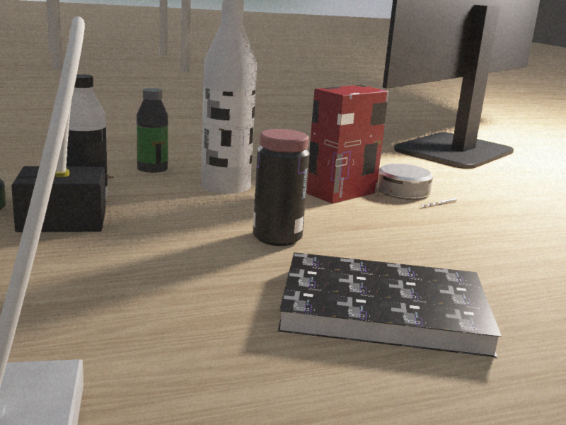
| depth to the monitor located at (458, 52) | 119 cm |
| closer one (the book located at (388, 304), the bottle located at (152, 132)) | the book |
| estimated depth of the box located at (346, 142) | 93 cm |
